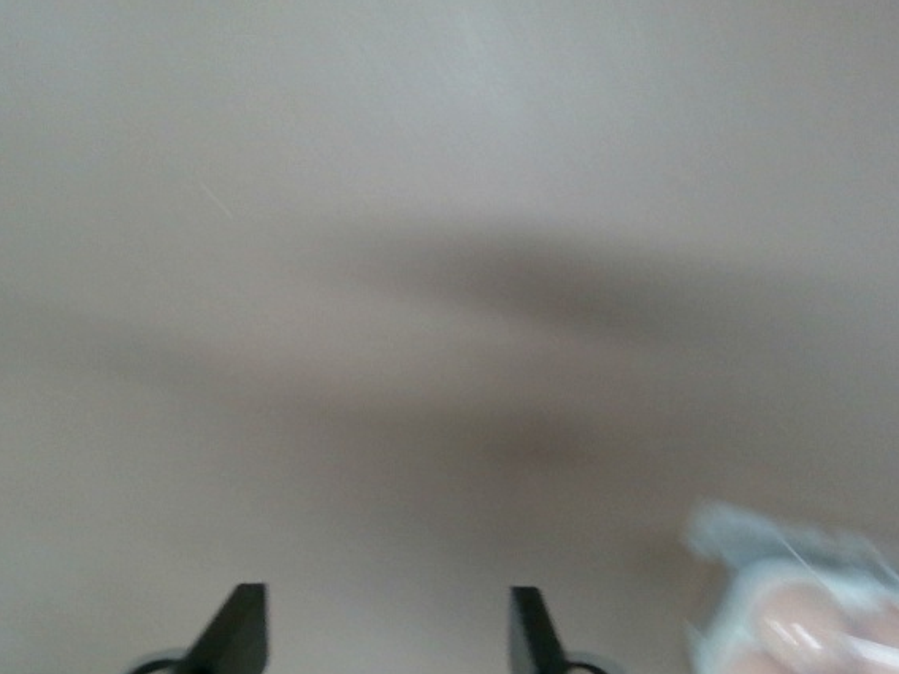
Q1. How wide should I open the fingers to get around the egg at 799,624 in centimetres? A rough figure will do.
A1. 4

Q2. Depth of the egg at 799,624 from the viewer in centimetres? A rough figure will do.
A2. 31

